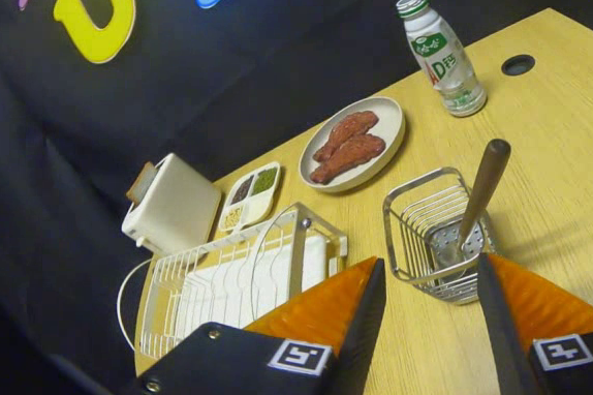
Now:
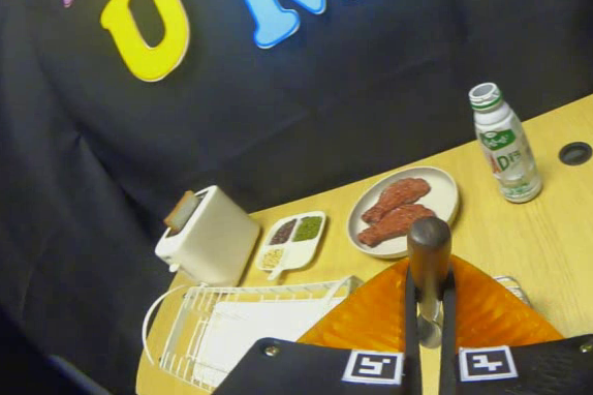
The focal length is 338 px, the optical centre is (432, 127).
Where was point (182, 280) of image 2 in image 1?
[150, 256]
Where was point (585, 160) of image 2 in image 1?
[529, 70]
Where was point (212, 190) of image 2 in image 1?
[168, 158]
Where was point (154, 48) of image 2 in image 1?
[104, 28]
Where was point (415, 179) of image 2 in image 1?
[362, 112]
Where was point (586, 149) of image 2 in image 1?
[529, 61]
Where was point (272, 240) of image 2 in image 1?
[232, 200]
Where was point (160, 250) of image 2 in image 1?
[125, 226]
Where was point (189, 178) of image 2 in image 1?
[148, 155]
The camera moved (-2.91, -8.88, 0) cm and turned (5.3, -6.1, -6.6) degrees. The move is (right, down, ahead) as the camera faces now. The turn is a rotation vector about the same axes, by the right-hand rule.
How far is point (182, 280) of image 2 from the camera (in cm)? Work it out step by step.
In image 1: (150, 256)
Lens distortion: too large to triangulate
Depth by eye ≈ 62.0 cm
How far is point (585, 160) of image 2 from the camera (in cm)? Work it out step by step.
In image 1: (529, 70)
Lens distortion: too large to triangulate
Depth by eye ≈ 48.0 cm
